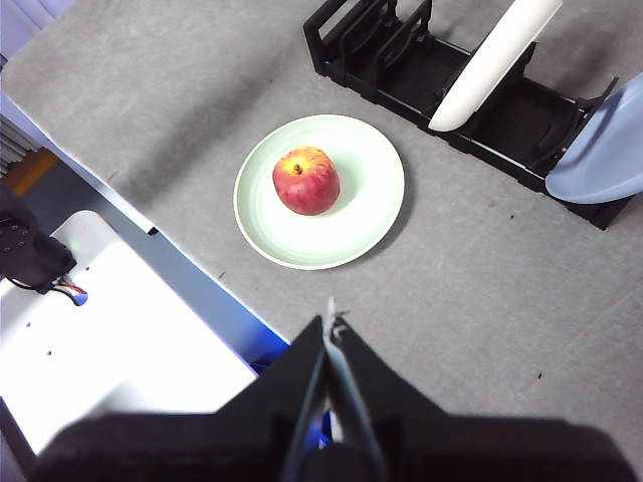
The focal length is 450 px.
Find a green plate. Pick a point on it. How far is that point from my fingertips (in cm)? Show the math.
Where the fingertips would meet: at (329, 326), depth ≈ 13.4 cm
Green plate: at (327, 240), depth ≈ 51.7 cm
Forward = object depth - fingertip depth = 51.7 - 13.4 = 38.3 cm
Right of the fingertips ≈ -0.3 cm
Down from the fingertips ≈ -2.5 cm
Distance = sqrt(forward^2 + right^2 + down^2) = sqrt(38.3^2 + (-0.3)^2 + (-2.5)^2) = 38.4 cm
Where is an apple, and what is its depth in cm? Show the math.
Position in the image: (304, 175)
Edges: (291, 150), (321, 212)
Size in the image = sqrt((321 - 291)^2 + (212 - 150)^2) = 69 px
True size ≈ 7.4 cm
Distance from the camera = focal length * true size / size in the image = 450 * 7.4 / 69 = 48.3 cm
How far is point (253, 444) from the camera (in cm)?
5.4
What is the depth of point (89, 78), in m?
0.685
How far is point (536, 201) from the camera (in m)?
0.497
